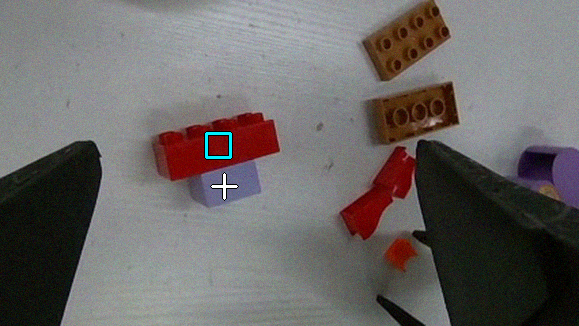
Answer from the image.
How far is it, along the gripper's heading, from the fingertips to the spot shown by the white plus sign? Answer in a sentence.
In the gripper's forward direction, the gap from the tips to the spot shown by the white plus sign measures 6.1 centimeters.

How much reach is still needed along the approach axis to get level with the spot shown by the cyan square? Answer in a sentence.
In the gripper's forward direction, the gap from the tips to the spot shown by the cyan square measures 7.7 centimeters.

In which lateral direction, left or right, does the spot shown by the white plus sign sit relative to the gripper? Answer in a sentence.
To bring the tool in line with the spot shown by the white plus sign, nudge it left.

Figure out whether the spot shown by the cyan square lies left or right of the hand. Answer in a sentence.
In the photo, the spot shown by the cyan square is found to the left of the gripper.

